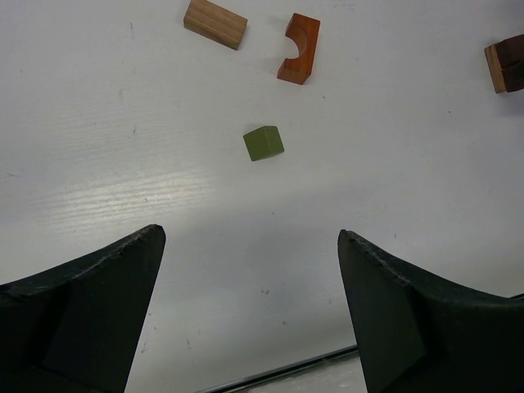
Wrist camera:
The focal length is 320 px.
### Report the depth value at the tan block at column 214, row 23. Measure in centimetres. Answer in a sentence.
Seen from the camera, the tan block at column 214, row 23 lies at a depth of 32.4 cm.

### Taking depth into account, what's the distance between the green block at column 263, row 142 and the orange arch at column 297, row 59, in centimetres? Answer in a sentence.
The straight-line distance between the green block at column 263, row 142 and the orange arch at column 297, row 59 is 9.2 cm.

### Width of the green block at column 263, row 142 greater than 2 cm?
yes

